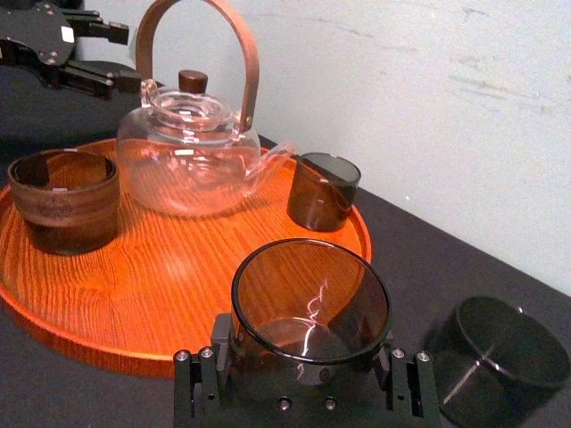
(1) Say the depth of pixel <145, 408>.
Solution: The depth is 19.0 cm.
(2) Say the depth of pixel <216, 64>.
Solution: The depth is 60.5 cm.
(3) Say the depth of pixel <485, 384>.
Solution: The depth is 19.5 cm.
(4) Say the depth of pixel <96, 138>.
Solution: The depth is 44.3 cm.
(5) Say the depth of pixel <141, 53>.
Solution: The depth is 31.9 cm.
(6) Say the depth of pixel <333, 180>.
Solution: The depth is 32.7 cm.
